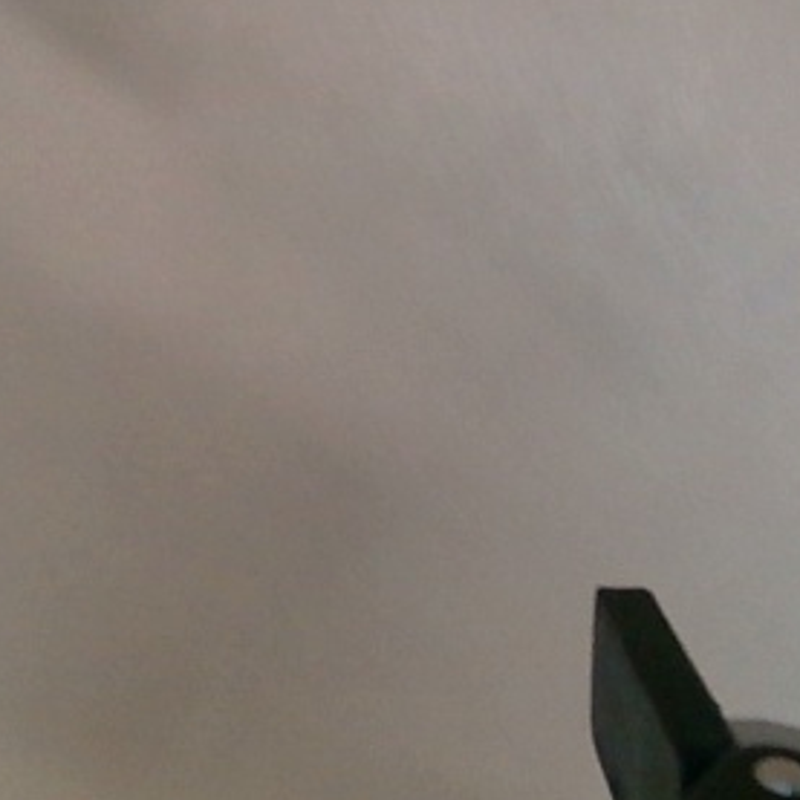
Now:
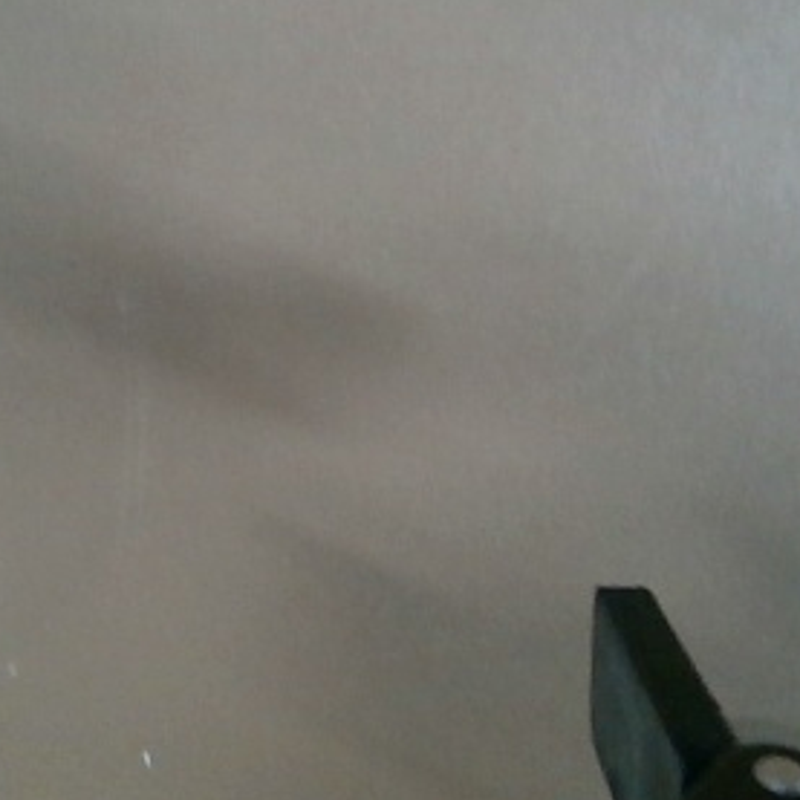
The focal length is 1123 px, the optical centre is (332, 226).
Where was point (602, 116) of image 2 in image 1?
[545, 619]
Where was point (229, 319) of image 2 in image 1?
[291, 693]
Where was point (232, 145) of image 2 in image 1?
[324, 606]
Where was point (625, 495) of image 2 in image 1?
out of view
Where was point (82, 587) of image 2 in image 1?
out of view
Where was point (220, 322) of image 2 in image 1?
[285, 694]
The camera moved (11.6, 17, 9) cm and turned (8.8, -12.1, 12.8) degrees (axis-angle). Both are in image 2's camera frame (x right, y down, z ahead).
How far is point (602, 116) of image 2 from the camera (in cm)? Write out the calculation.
Match in image 1: (545, 619)
Lens distortion: small
Without the rotation = (545, 619) rotated by (-8.8, 12.1, -12.8) degrees = (947, 768)
Shift in y = 768 - 116 = 652 px
Pixels from centre = 768 - 226 = 542 px
Depth = (focal length * move down - pixels from centre * move ahead) / shift = (1123 * 17 - 542 * 9) / 652 = (19091 - 4878) / 652 = 14213 / 652 = 21.8 cm
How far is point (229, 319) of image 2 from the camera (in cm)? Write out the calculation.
Match in image 1: (291, 693)
Lens distortion: small
Without the rotation = (291, 693) rotated by (-8.8, 12.1, -12.8) degrees = (673, 895)
Shift in y = 895 - 319 = 576 px
Pixels from centre = 895 - 226 = 669 px
Depth = (focal length * move down - pixels from centre * move ahead) / shift = (1123 * 17 - 669 * 9) / 576 = (19091 - 6021) / 576 = 13070 / 576 = 22.7 cm
